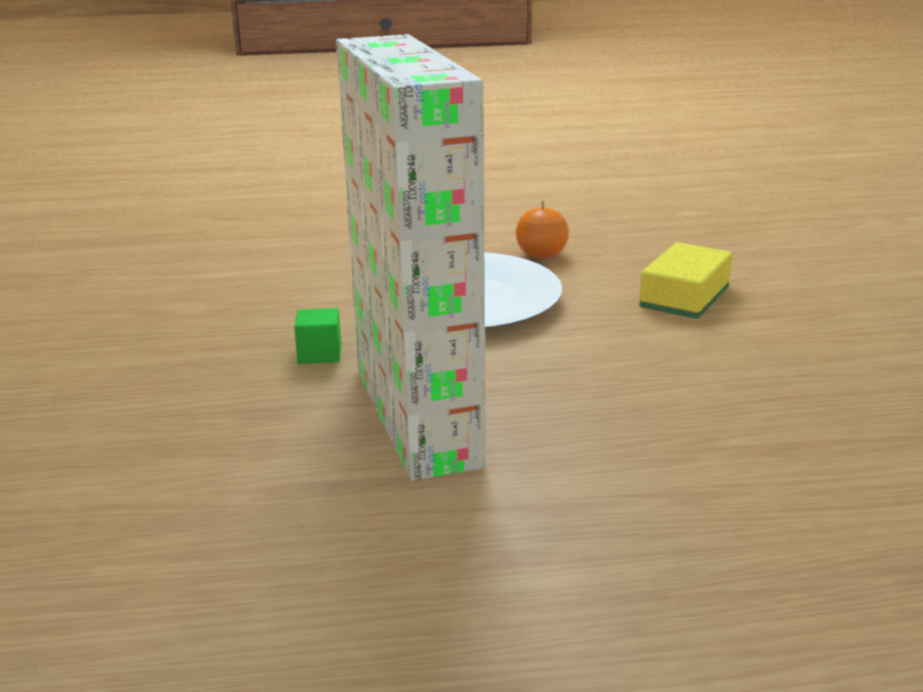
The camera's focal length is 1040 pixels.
Q: At what distance from the camera does the box at (417, 246) appear?
A: 70.8 cm.
Q: how far away is point (26, 102) from the camera in this shot
A: 199.5 cm from the camera.
Q: Please tell me whether point (373, 259) or point (490, 266) is farther from the camera.
A: I think point (490, 266).
Q: how much deeper in the frame is point (899, 254) than point (354, 376)
A: by 25.4 cm
Q: What's the depth of the cube at (317, 335) in this frame?
A: Somewhere near 95.6 cm.
